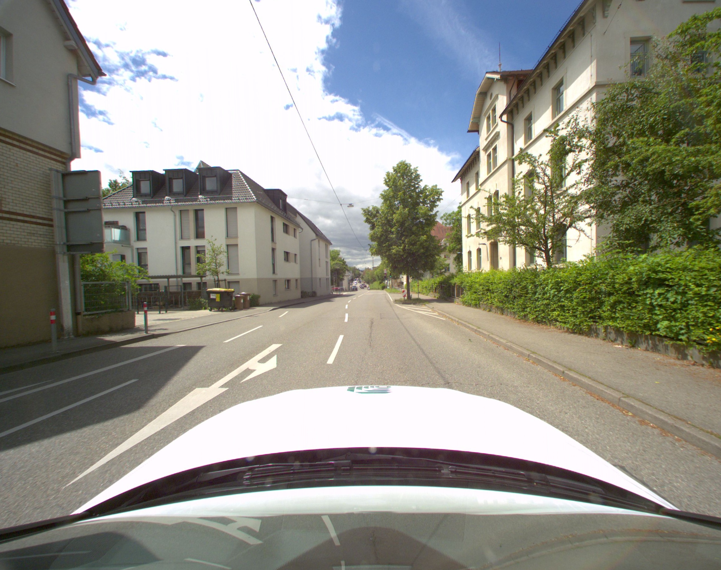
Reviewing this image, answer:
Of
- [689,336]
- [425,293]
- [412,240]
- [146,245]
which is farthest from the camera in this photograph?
[425,293]

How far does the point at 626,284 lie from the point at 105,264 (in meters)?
14.8

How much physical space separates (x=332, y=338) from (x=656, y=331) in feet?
22.3

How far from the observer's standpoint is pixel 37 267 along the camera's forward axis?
23.4 feet

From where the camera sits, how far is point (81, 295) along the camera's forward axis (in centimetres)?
813

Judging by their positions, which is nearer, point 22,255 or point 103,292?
point 22,255

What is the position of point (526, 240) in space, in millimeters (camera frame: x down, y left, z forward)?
(-1354, -5189, 8666)

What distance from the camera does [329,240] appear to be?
4617 centimetres

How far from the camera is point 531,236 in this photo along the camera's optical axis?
30.5ft

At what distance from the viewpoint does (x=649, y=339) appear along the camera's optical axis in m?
4.93

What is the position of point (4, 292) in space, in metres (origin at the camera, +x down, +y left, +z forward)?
(0.22, 8.68, 6.49)

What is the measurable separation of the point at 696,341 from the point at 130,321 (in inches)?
577

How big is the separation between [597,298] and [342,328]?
276 inches

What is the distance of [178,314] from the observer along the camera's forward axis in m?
14.4

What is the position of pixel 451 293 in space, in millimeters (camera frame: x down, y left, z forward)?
(717, -6220, 19633)

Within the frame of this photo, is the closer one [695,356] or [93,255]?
[695,356]

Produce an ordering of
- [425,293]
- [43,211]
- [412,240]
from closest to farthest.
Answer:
1. [43,211]
2. [412,240]
3. [425,293]

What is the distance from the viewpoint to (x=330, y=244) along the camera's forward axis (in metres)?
47.7

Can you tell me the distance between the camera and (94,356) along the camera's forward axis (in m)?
6.12

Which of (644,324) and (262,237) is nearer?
(644,324)

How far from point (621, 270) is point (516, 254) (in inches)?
551

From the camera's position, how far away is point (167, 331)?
912cm

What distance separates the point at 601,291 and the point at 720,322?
2154mm
